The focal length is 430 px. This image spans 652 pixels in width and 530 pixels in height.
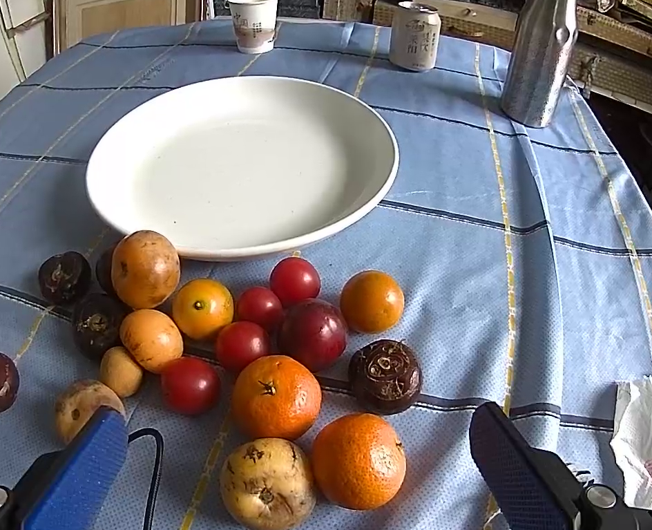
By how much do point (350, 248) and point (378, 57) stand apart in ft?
1.28

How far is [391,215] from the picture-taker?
332 millimetres

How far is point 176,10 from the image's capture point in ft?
3.88

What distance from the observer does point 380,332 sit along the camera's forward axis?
24.8 cm

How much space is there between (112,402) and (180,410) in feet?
0.12

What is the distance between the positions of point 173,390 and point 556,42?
49.0cm

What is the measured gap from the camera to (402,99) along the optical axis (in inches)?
18.39

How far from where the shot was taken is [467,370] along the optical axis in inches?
9.62

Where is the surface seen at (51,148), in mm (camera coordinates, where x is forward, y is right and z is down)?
(392, -303, -135)

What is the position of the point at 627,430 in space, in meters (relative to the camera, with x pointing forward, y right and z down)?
(0.208, 0.197, 0.102)

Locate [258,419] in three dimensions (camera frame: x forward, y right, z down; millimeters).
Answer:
(188, -31, 72)

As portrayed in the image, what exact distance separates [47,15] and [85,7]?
0.22m

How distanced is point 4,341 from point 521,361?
13.93 inches

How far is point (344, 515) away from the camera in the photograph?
0.610ft

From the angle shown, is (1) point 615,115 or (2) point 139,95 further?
(1) point 615,115

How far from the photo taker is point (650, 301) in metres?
0.28

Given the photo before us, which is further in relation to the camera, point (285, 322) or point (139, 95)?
point (139, 95)

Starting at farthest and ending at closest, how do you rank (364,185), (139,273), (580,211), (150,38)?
(150,38) → (580,211) → (364,185) → (139,273)

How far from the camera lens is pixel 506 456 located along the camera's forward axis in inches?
3.49

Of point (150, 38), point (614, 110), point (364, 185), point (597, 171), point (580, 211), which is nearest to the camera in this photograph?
point (364, 185)

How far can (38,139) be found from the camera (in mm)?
406

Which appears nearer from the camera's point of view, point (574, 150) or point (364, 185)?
point (364, 185)

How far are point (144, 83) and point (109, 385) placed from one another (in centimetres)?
44.1
